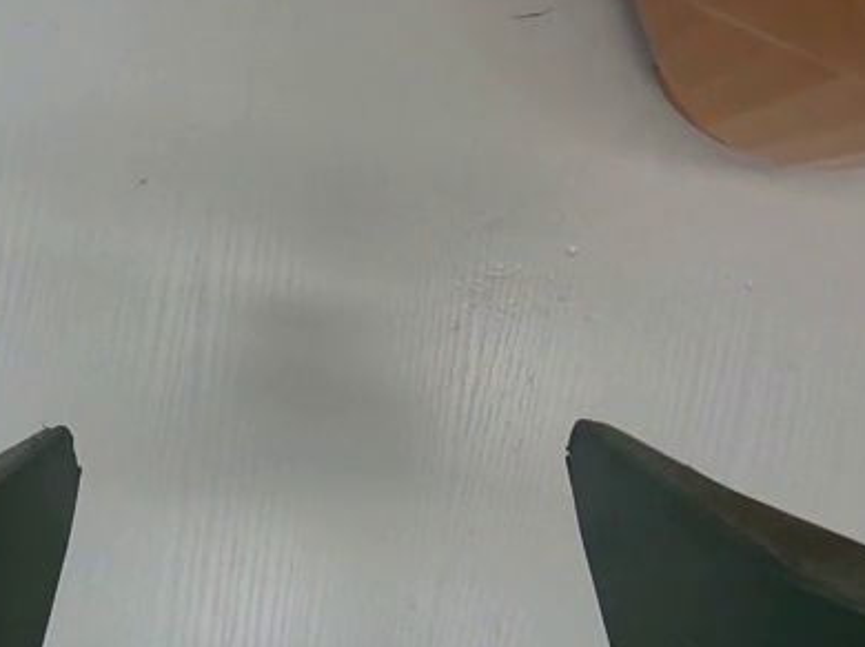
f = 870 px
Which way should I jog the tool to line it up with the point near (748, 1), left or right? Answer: Right
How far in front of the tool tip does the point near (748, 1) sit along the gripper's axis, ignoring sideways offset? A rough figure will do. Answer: 13 cm
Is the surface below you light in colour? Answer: Yes, it is.
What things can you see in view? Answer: I can see a brown object partly in view, a pale surface with a few specks on it, and two dark gripper jaws.
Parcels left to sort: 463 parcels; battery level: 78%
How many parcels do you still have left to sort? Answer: 463 parcels
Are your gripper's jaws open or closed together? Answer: Your jaws are open, with a wide gap between them.
